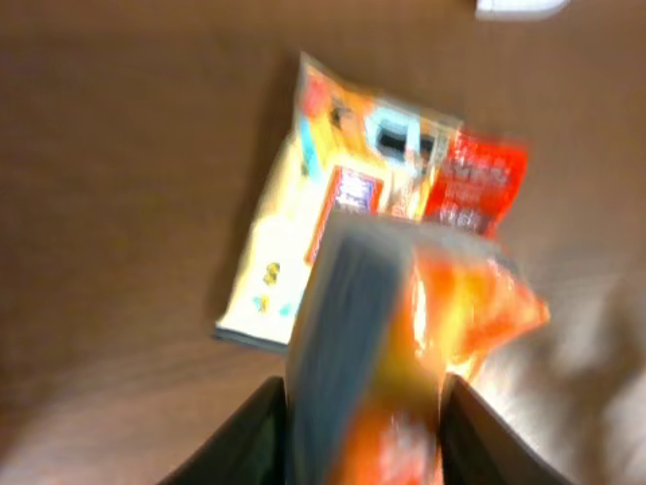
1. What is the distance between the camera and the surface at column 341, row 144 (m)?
~0.336 m
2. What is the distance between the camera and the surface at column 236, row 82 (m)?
~0.359 m
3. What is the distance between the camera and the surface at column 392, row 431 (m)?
~0.083 m
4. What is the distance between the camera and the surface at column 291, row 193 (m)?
~0.340 m
